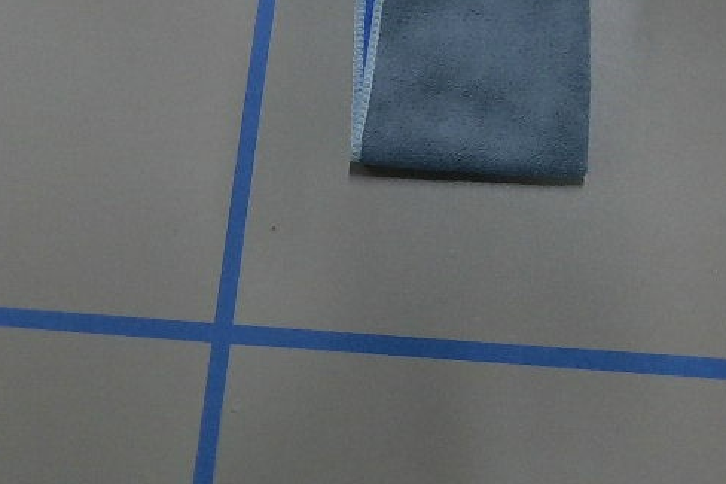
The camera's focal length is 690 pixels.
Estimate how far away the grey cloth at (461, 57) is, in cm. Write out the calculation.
Real size ≈ 12.8 cm
Edges: (355, 56), (589, 60)
Size in the image = √((589 − 355)² + (60 − 56)²) = 234 px
Distance = focal length × real size ÷ size in the image = 690 × 12.8 ÷ 234 = 37.7 cm
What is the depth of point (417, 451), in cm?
34.3
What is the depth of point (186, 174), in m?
0.381
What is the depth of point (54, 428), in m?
0.355
